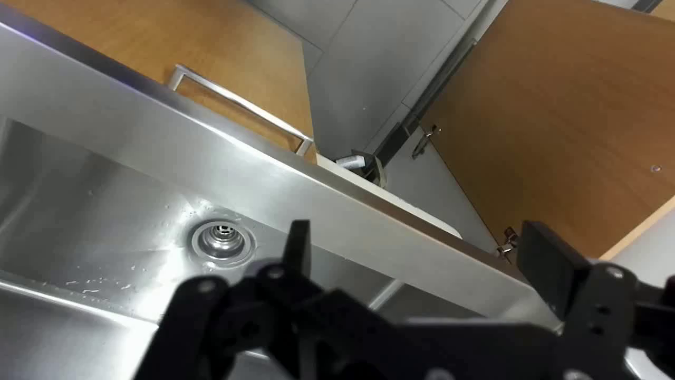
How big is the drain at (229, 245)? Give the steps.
Physical size ≈ 12.0 cm
Endpoints: (196, 229), (250, 256)
Size in the image = √((250 - 196)² + (256 - 229)²) = 60 px
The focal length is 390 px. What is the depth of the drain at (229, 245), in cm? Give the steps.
Distance = focal length × physical size / size in the image = 390 × 12.0 / 60 = 78.0 cm
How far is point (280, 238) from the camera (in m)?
0.772
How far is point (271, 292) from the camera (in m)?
0.107
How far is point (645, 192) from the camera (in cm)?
57.1
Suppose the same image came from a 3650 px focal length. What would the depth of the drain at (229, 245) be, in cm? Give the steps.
Distance = focal length × physical size / size in the image = 3650 × 12.0 / 60 = 730.0 cm
